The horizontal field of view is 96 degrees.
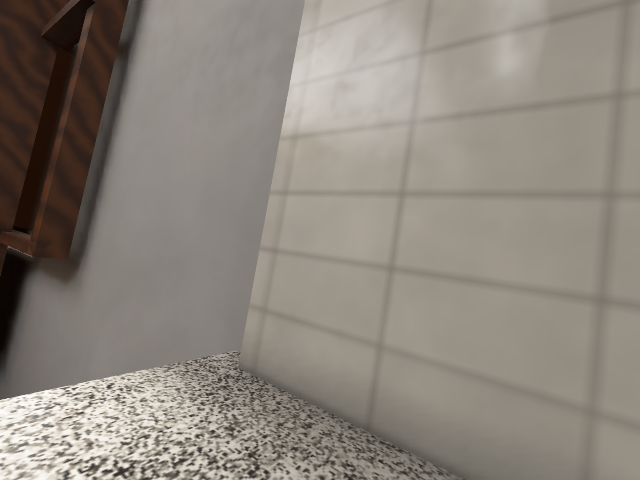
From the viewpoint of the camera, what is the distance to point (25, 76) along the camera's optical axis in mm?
821

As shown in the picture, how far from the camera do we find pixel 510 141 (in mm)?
195

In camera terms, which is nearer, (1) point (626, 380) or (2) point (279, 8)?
(1) point (626, 380)

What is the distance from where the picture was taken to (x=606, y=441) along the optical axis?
0.493 ft

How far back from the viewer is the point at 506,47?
0.675 feet

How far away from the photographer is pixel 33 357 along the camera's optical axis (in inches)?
30.58

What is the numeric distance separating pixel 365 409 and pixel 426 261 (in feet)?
0.395

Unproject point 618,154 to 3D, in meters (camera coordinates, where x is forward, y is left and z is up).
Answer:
(0.165, -0.170, 0.049)

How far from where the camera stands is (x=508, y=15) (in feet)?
0.684

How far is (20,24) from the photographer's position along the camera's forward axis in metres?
0.804

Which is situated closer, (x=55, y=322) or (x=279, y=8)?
(x=279, y=8)

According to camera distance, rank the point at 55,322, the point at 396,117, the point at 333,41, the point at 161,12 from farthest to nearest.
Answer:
the point at 55,322 → the point at 161,12 → the point at 333,41 → the point at 396,117

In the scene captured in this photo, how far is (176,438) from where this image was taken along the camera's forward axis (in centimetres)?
17.3

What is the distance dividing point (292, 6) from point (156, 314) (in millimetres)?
546

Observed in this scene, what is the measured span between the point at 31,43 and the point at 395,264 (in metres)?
1.212

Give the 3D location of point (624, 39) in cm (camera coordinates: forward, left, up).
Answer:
(17.2, -18.1, 11.9)

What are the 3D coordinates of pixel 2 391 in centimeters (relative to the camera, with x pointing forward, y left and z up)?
(86.6, 94.8, -45.3)

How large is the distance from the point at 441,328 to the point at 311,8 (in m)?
0.349

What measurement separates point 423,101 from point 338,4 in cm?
15.9

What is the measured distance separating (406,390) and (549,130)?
19.7 centimetres

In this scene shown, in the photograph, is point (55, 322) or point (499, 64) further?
point (55, 322)

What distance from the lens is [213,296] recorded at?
1.422 ft

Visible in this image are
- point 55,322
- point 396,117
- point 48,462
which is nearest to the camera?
point 48,462
